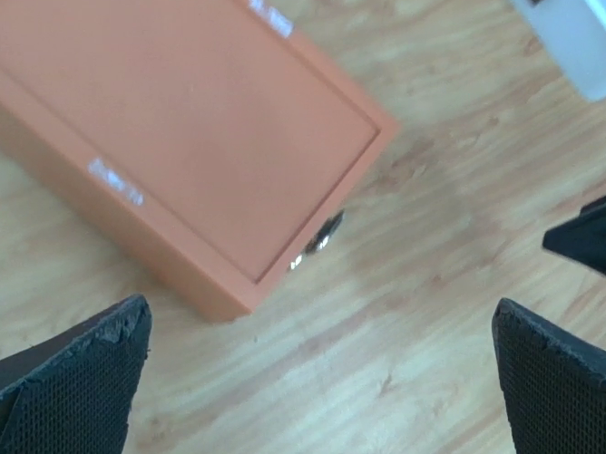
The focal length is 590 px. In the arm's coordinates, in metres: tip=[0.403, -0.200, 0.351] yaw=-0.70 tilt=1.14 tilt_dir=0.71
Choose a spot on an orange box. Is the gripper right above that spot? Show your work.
Orange box: pixel (138, 80)
Where the gripper would land: (186, 357)
Error right in the picture ≈ -0.052 m
Error up in the picture ≈ 0.154 m
Picture right, in the arm's axes = (cos(yaw), sin(yaw)) = (cos(-0.70), sin(-0.70)) = (0.765, -0.644)
Picture up, in the arm's axes = (-sin(yaw), cos(yaw)) = (0.644, 0.765)
Move = error right × picture right + error up × picture up = -0.052 × (0.765, -0.644) + 0.154 × (0.644, 0.765) = (0.059, 0.151) m
New position = tip + move = (0.403, -0.200) + (0.059, 0.151) = (0.462, -0.049) m
Distance to move = √(0.059² + 0.151²) = 0.162 m
Lined up (within 0.02 m)? 0.162 ≥ 0.02, so no
